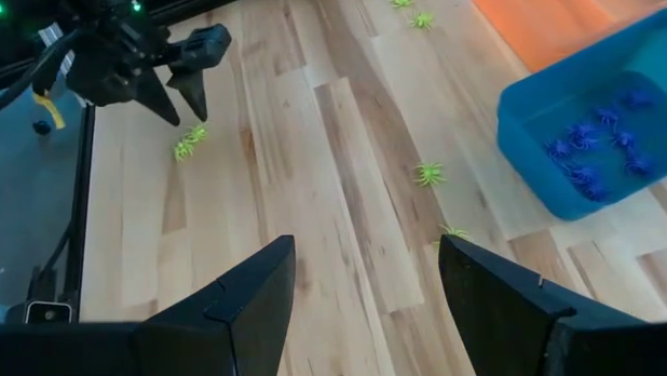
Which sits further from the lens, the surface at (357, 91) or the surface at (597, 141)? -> surface at (357, 91)
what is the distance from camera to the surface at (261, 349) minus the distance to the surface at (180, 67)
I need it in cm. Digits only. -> -27.8
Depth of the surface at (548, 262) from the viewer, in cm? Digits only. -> 30.2
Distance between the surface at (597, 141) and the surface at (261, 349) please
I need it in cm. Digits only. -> 38.0
